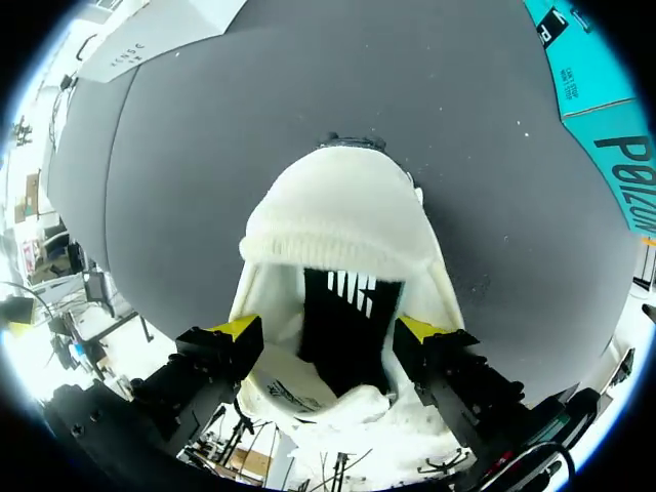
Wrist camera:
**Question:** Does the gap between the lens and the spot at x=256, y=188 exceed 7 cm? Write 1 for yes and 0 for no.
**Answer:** 1

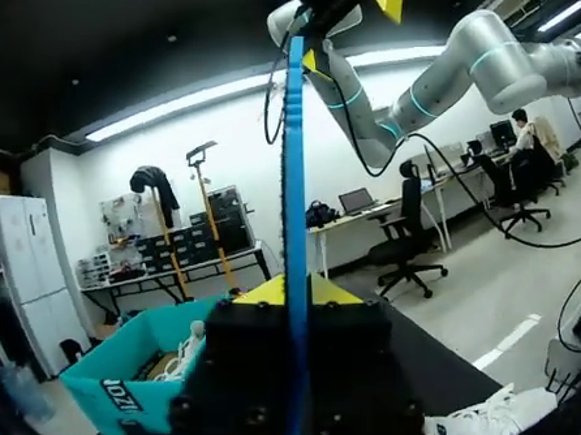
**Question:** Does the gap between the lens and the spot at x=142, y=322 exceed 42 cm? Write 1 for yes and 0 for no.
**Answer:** 1

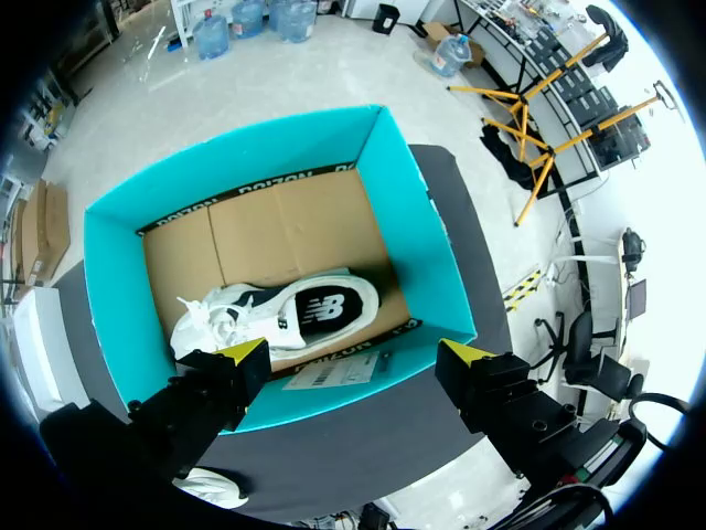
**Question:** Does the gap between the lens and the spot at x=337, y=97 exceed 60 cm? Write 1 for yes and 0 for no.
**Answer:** 1

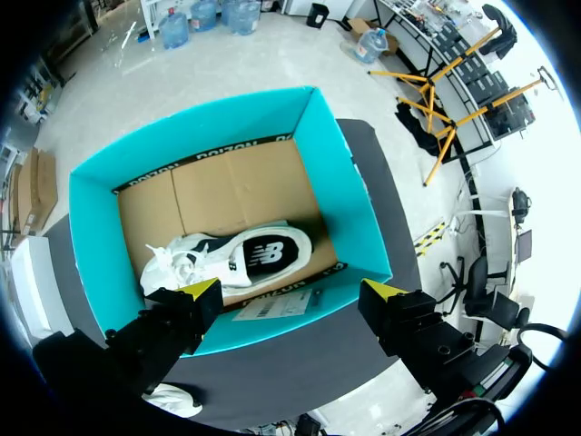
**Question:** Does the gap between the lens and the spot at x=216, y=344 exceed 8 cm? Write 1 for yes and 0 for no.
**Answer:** 1

